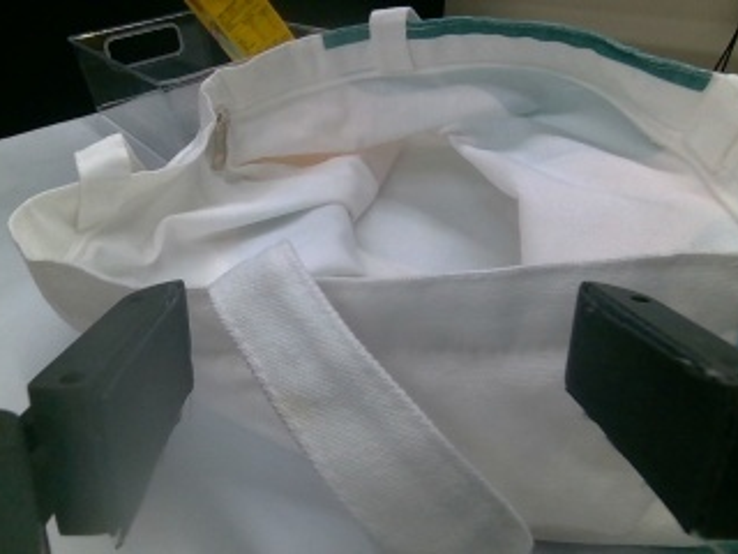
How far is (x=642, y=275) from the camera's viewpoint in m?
0.114

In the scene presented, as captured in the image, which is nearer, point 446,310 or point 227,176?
point 446,310

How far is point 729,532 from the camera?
71 mm

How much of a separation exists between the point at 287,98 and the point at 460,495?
0.919ft

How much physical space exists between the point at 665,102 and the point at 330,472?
0.707 feet

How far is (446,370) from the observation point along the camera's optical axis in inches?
5.43

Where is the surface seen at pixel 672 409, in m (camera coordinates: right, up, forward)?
(0.044, -0.019, 0.075)

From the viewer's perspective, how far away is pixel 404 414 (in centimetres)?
9.6

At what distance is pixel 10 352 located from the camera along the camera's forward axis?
9.93 inches

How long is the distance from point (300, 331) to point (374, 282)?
0.028 metres

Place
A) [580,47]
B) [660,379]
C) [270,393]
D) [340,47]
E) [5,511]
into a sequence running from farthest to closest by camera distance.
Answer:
[340,47], [580,47], [270,393], [660,379], [5,511]

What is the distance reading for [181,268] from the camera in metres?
0.257

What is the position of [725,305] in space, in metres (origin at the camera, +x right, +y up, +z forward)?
(0.087, -0.007, 0.129)

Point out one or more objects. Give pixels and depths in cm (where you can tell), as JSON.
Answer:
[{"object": "clear bin", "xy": [146, 70]}, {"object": "white strap", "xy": [354, 425], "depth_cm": 9.9}]

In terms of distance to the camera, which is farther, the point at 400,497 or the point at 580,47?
the point at 580,47

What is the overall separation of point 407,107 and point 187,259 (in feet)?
0.531

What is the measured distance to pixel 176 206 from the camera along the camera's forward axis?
27.3 cm

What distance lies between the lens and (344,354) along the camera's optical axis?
10.2 centimetres
